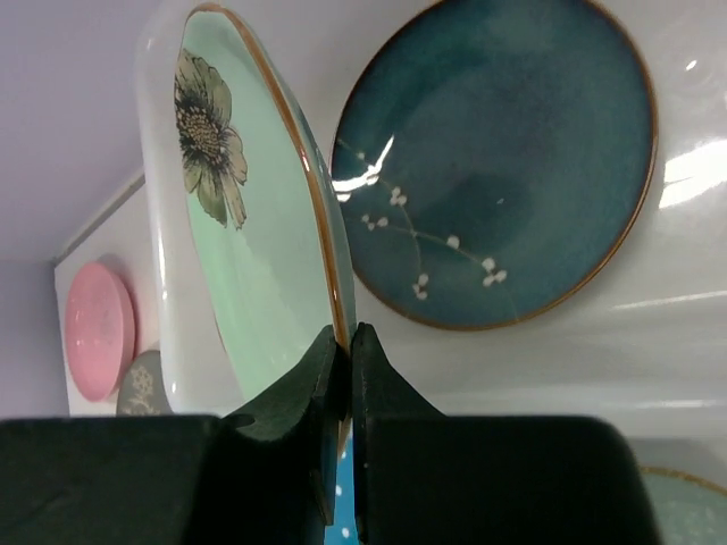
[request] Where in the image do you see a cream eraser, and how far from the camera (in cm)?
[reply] I can't see the cream eraser here.
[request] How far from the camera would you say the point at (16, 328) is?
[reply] roughly 77.9cm
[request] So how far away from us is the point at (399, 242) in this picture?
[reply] roughly 33.0cm
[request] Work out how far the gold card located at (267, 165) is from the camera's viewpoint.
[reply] This image doesn't seem to have a gold card in it.
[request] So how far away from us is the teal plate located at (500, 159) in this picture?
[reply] roughly 27.9cm
